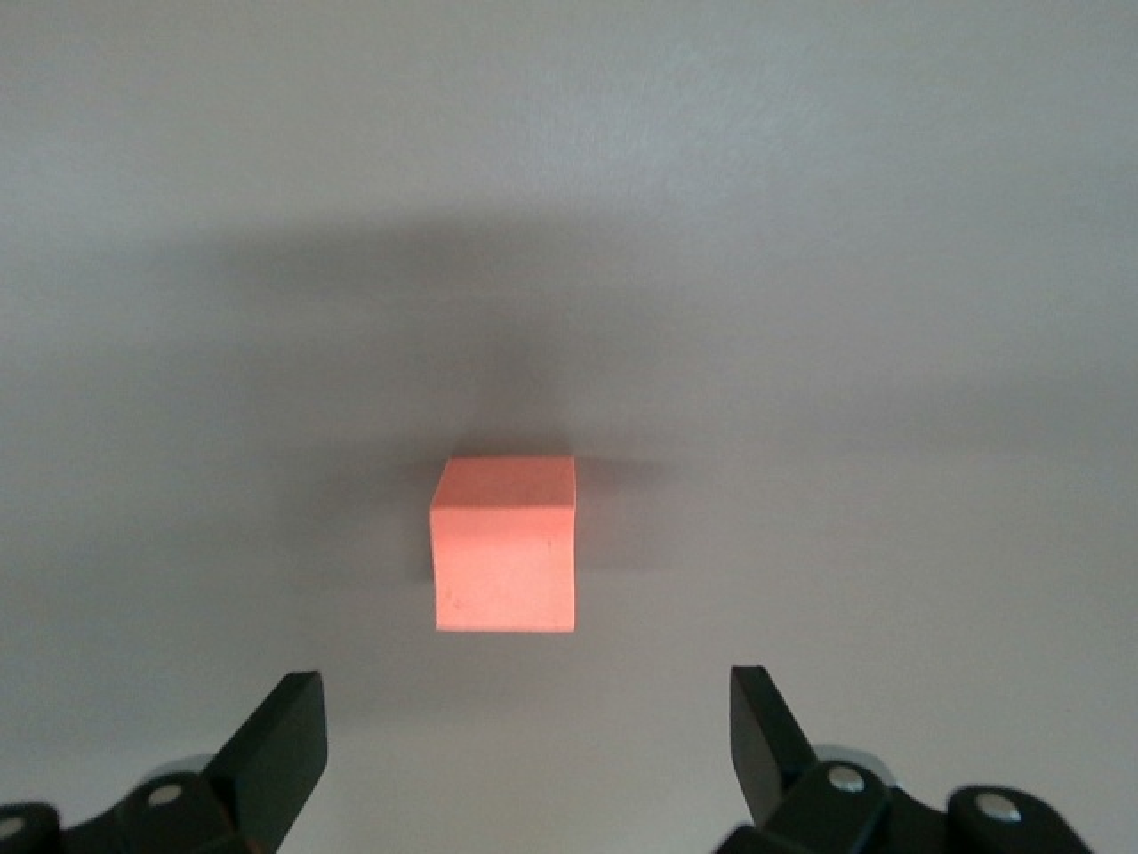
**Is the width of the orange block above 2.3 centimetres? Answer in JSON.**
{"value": true}

